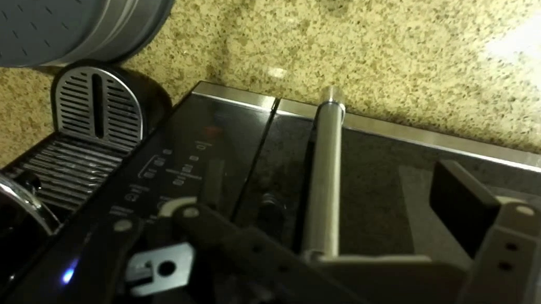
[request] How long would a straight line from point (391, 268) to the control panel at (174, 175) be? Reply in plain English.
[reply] About 16.2 centimetres apart.
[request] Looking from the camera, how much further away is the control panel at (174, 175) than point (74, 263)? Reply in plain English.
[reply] It's 6.0 centimetres farther away.
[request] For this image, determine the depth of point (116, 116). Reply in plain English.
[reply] The depth is 34.6 centimetres.
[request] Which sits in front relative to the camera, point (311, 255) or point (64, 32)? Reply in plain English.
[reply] Pretty sure it's point (311, 255).
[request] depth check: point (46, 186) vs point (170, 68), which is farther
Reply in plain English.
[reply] Point (170, 68) lies farther out.
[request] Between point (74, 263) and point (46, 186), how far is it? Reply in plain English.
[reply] Approximately 17.9 centimetres.
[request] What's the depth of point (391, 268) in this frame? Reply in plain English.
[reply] 9.7 centimetres or so.
